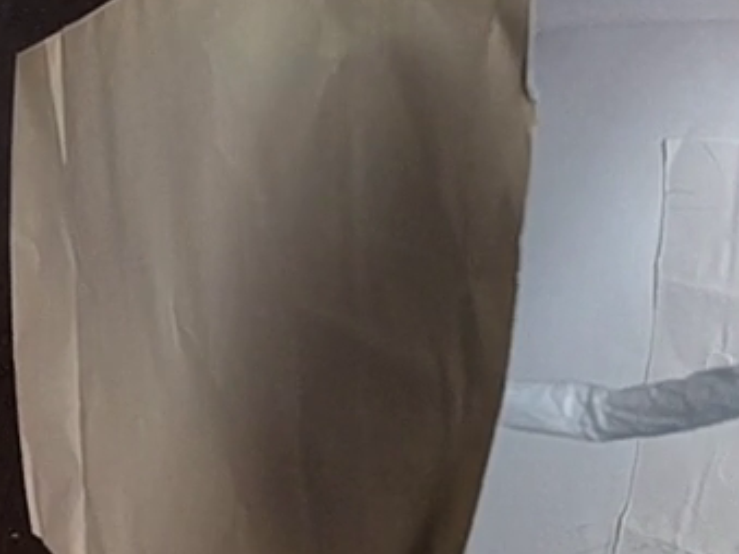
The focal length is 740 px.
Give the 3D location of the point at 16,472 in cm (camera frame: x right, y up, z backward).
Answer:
(-17.3, -9.7, -32.7)

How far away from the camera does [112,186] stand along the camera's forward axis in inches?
7.38

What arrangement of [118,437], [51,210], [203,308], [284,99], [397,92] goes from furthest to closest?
[51,210], [118,437], [203,308], [284,99], [397,92]

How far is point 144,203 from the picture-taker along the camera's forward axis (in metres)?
0.169

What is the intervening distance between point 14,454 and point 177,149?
245 millimetres

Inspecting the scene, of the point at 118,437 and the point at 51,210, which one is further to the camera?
the point at 51,210

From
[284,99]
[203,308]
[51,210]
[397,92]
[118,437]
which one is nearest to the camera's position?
[397,92]

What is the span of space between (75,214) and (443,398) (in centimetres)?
16.1

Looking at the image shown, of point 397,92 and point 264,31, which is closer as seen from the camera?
point 397,92

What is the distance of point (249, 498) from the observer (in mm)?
140

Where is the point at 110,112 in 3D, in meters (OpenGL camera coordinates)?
(-0.070, 0.042, -0.186)

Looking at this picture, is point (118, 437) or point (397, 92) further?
point (118, 437)

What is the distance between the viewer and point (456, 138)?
90 millimetres

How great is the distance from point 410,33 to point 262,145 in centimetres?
4.0

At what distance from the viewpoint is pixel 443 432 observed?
0.094 metres

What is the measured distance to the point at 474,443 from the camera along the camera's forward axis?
0.090m

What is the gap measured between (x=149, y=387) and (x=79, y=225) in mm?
64

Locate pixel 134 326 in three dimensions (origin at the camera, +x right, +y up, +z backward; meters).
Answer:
(-0.060, -0.013, -0.182)

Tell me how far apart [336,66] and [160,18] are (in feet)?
0.235

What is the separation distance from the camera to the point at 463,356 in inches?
3.57

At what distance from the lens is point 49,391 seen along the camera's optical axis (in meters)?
0.257

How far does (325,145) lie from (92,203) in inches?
4.53

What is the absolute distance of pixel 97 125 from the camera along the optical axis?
195 mm
